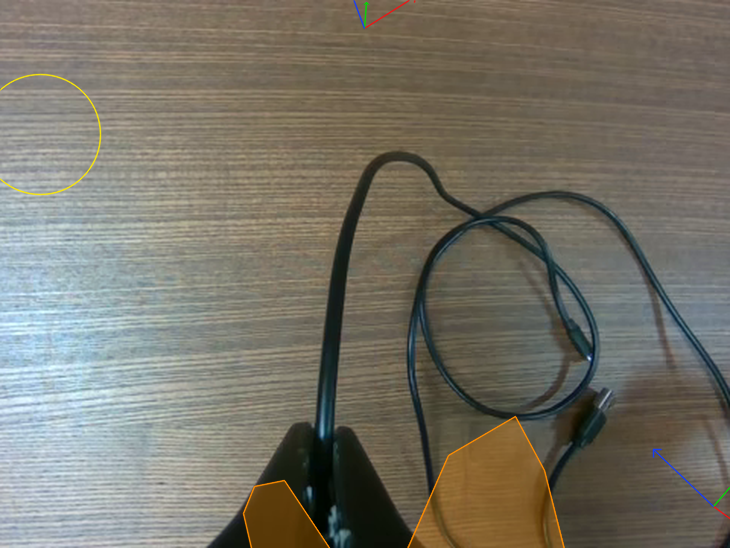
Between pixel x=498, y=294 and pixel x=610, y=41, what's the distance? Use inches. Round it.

7in

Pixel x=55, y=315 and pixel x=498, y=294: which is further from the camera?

pixel x=498, y=294

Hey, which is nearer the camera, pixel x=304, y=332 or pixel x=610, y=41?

pixel x=304, y=332

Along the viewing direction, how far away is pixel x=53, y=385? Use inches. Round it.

9in

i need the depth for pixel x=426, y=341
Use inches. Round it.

10in

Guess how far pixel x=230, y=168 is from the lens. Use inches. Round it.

10in

